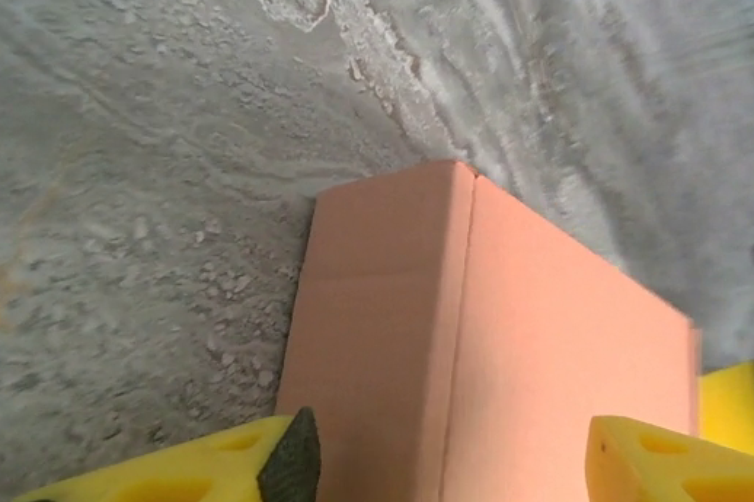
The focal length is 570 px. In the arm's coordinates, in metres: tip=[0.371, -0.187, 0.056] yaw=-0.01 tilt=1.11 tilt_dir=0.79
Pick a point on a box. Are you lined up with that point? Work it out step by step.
Box: pixel (478, 363)
Where the gripper would land if lowered vertically: (435, 446)
Offset right in the image ≈ 0.010 m
Offset up in the image ≈ 0.014 m
Image right, in the arm's axes = (cos(yaw), sin(yaw)) = (cos(-0.01), sin(-0.01)) = (1.000, -0.010)
Image up, in the arm's axes = (-sin(yaw), cos(yaw)) = (0.010, 1.000)
Move = offset right · image right + offset up · image up = 0.010 · (1.000, -0.010) + 0.014 · (0.010, 1.000) = (0.010, 0.014) m
Goal = tip + move = (0.371, -0.187) + (0.010, 0.014) = (0.381, -0.173) m
Distance to move = √(0.010² + 0.014²) = 0.017 m
Lined up (within 0.02 m)? 0.017 < 0.02, so yes
